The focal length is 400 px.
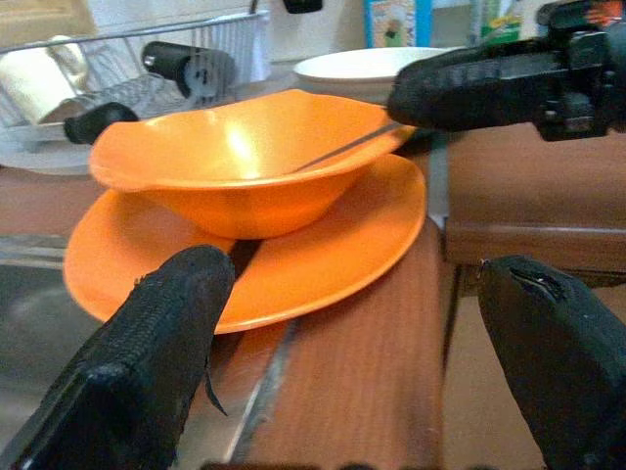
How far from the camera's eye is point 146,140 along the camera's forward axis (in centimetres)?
26.7

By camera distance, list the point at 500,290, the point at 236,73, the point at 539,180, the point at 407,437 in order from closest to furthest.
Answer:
the point at 500,290 < the point at 407,437 < the point at 539,180 < the point at 236,73

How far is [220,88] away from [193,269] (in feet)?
1.702

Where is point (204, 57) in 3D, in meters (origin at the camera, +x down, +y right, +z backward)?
(-0.229, -0.143, -0.502)

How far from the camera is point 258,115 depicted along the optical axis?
310mm

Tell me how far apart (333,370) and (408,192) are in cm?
13.0

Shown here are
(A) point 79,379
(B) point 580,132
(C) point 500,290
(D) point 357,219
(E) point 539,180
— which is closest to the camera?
(A) point 79,379

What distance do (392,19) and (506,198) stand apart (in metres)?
0.434

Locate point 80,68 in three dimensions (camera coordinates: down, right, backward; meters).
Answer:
(-0.199, -0.279, -0.463)

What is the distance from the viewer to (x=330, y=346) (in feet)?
0.567

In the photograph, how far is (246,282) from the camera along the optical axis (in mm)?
200

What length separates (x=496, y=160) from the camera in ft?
1.055

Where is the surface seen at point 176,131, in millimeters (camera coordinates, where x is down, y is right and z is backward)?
(-76, -101, -285)

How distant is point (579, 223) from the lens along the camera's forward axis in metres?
0.239

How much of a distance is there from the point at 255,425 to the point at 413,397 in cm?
6.0

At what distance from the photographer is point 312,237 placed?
23.0cm

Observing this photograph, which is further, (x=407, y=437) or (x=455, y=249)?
(x=455, y=249)

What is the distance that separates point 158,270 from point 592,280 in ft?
0.913

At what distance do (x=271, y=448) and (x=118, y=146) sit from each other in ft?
0.670

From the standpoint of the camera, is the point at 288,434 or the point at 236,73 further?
the point at 236,73

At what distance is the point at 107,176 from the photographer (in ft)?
0.640

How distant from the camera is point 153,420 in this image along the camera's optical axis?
0.063m

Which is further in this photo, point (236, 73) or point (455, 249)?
point (236, 73)
